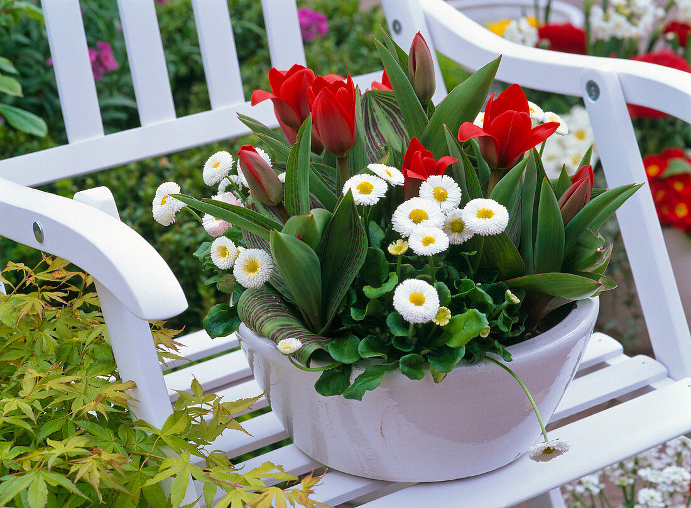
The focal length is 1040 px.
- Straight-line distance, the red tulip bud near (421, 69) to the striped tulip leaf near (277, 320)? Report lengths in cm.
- 30.9 cm.
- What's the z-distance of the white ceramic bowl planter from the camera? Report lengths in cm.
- 97.3 cm.
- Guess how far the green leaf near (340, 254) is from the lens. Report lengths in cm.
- 97.7 cm.
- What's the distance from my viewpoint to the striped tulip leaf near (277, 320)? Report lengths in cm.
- 98.3 cm.
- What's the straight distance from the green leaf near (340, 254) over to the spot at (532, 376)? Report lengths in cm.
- 21.6 cm.
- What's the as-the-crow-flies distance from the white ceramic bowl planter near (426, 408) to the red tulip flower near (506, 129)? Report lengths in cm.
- 27.2 cm.
